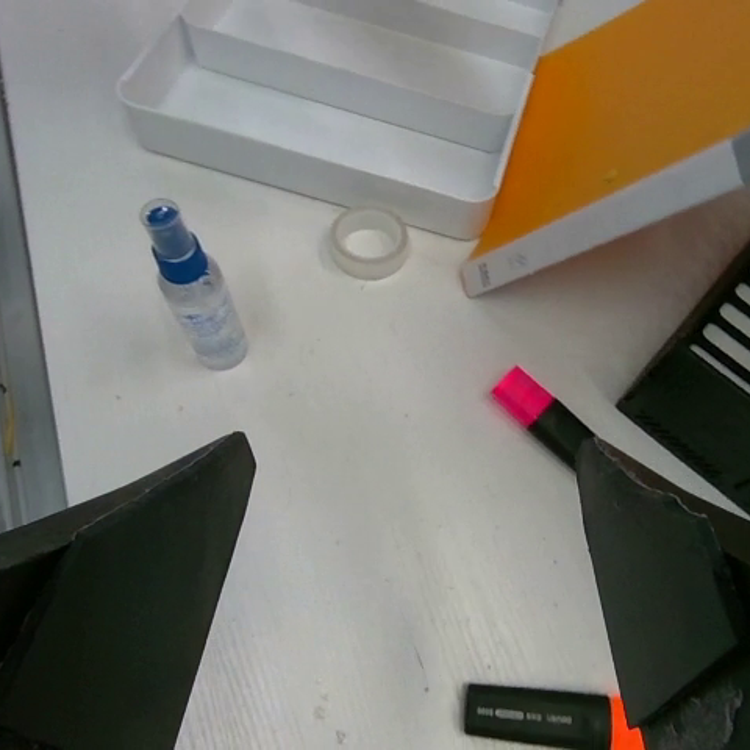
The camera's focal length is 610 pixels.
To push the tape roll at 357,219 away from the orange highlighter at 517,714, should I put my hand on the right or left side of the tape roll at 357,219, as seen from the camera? right
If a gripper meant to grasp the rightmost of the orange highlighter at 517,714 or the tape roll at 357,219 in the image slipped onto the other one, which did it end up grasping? the tape roll
